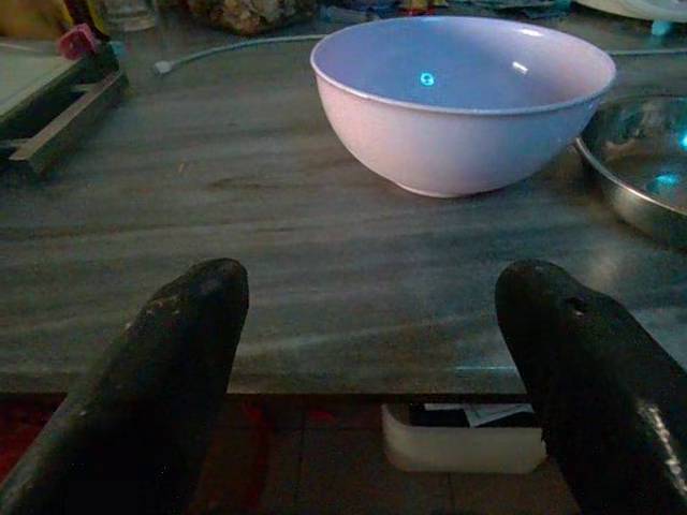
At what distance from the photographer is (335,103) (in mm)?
191

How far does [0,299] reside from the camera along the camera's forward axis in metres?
0.174

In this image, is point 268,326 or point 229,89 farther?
point 229,89

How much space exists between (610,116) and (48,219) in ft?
0.965

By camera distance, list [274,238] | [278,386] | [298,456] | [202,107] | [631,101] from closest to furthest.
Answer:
[278,386]
[274,238]
[631,101]
[202,107]
[298,456]

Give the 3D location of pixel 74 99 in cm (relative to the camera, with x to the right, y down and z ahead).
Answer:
(-18.8, -10.9, 30.0)

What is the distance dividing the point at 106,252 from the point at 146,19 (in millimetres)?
392

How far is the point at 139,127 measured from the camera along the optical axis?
11.40 inches

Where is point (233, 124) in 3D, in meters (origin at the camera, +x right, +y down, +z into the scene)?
(-0.076, -0.088, 0.290)

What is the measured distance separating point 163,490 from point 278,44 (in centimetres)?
43.8

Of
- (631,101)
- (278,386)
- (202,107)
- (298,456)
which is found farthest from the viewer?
(298,456)

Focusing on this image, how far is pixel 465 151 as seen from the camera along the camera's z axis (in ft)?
0.584

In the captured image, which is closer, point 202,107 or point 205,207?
point 205,207

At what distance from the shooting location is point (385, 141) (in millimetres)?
187

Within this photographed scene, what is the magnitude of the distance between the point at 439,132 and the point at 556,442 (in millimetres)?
126

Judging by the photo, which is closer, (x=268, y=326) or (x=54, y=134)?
(x=268, y=326)

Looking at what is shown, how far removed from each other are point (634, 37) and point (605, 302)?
498 mm

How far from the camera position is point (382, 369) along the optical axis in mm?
150

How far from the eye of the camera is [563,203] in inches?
8.43

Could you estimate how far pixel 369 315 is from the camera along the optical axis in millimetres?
167

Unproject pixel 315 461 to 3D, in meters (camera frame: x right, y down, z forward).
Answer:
(-0.059, 0.370, 0.792)

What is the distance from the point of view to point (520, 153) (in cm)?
17.9

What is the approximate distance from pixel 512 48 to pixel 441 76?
4.3 cm
